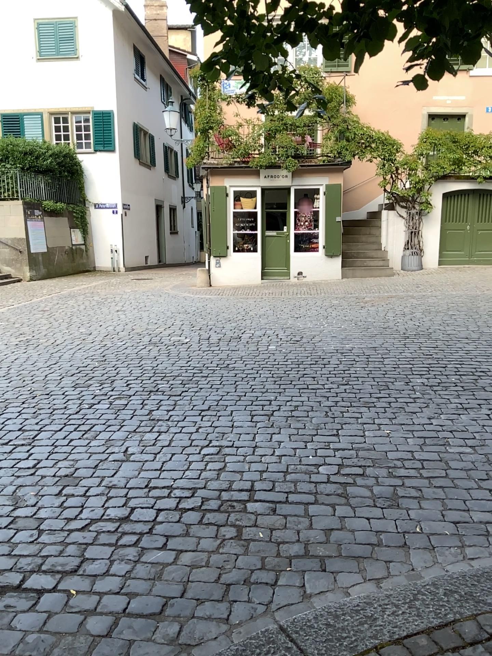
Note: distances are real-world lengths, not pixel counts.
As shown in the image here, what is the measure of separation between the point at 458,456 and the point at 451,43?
2.50 m

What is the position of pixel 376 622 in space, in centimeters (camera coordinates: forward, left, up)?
(203, -48, -111)

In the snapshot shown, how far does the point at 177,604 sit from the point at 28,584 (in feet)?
2.33

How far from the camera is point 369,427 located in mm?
4176

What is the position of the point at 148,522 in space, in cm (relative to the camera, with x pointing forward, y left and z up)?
(294, 53, -106)

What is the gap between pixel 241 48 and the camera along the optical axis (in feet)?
9.50

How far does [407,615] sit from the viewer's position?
2070 mm

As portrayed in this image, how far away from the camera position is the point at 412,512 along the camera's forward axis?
2996 millimetres

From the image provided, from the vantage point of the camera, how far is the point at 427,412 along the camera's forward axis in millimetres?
4430

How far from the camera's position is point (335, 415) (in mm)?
4453

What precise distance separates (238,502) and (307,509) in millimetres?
401

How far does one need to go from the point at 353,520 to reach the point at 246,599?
0.86m

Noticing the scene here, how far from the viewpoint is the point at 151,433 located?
13.8 ft

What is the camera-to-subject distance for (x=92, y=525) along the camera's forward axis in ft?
9.58

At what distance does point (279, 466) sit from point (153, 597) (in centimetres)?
141

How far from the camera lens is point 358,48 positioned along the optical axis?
274 centimetres

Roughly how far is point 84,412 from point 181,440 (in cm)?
113

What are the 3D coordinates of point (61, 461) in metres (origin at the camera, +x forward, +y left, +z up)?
(3.74, 1.27, -0.93)
